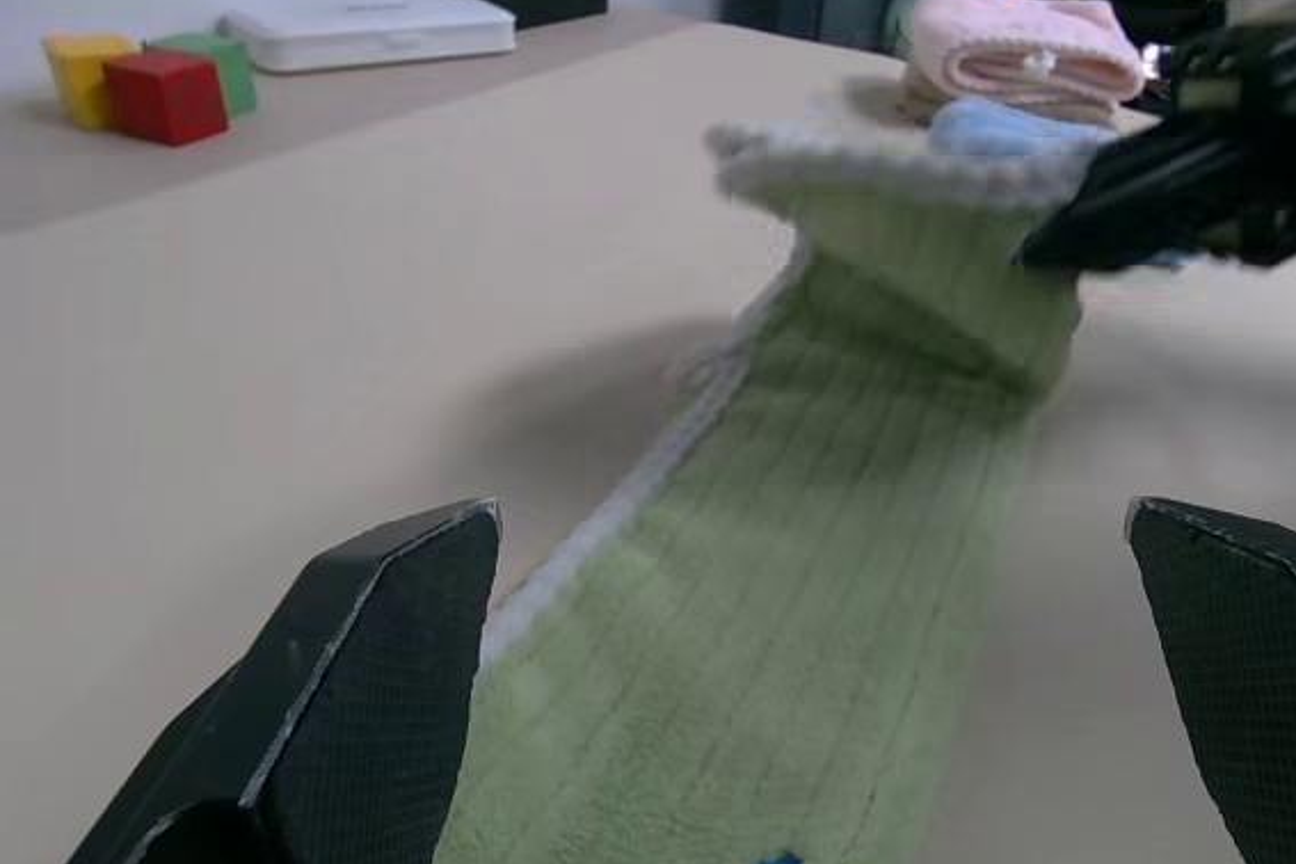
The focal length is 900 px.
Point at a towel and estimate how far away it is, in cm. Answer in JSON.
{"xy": [718, 693], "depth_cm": 20.9}
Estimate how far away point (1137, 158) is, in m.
0.23
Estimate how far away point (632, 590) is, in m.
0.23
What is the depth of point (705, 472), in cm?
27.7
